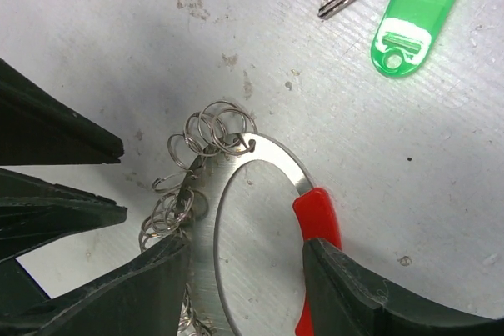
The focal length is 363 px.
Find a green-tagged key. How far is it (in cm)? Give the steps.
Location: (412, 29)
Edge pixels: (381, 19), (433, 44)
Size in the image = √((433 - 381)² + (44 - 19)²) = 58 px
True size ≈ 2.3 cm
Depth = focal length × true size / size in the image = 363 × 2.3 / 58 = 14.4 cm
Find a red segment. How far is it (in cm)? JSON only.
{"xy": [315, 214], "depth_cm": 16.8}
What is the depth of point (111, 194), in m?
0.222
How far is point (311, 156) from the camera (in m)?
0.168
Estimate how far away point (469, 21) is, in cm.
13.4
